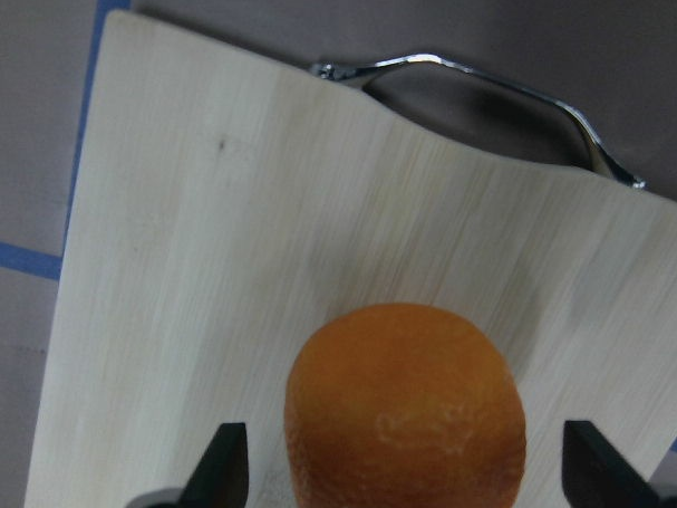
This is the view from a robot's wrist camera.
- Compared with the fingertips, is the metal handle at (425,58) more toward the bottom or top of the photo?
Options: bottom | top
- top
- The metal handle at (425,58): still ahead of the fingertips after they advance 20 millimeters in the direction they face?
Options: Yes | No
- No
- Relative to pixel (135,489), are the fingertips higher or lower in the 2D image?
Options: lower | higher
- higher
